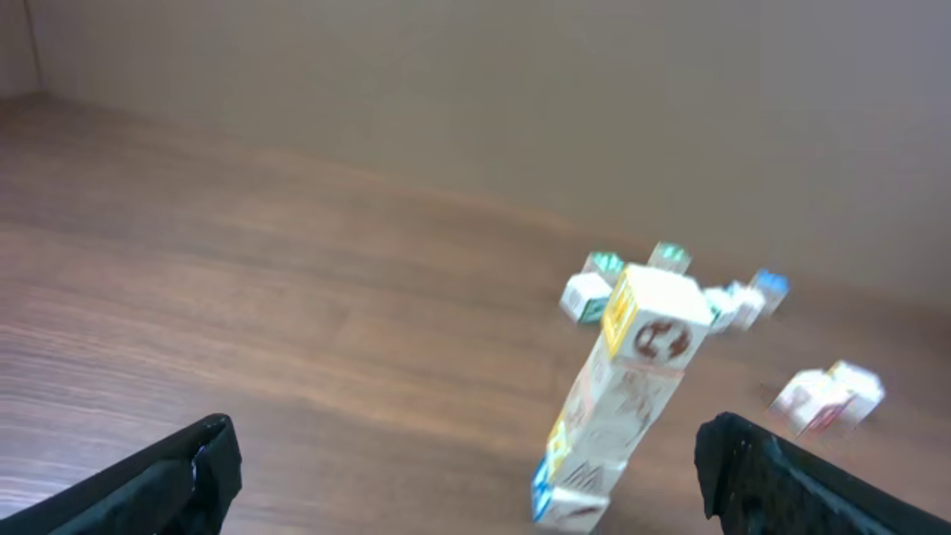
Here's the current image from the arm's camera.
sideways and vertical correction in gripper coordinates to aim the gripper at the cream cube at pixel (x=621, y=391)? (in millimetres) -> right: 63 mm, down: 66 mm
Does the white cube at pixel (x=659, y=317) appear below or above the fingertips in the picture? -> above
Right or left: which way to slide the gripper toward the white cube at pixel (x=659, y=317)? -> right
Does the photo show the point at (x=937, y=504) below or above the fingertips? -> below
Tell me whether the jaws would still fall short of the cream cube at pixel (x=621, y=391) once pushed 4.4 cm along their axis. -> yep
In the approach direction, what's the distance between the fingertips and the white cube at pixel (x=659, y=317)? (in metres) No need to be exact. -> 0.09 m
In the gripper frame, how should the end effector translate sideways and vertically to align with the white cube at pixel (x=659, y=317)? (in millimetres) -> right: 71 mm, down: 27 mm
